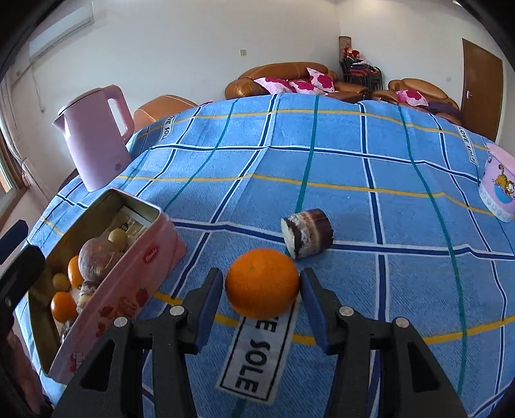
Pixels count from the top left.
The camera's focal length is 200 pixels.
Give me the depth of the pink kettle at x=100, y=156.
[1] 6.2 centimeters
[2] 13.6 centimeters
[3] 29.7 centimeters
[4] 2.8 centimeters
3
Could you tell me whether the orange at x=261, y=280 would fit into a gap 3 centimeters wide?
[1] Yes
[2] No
2
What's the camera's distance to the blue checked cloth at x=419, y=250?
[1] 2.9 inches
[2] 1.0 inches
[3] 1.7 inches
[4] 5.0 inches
4
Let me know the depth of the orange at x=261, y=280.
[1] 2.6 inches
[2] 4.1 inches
2
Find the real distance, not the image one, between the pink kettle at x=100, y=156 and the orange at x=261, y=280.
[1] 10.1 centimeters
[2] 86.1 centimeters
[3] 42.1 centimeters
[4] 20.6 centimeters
3
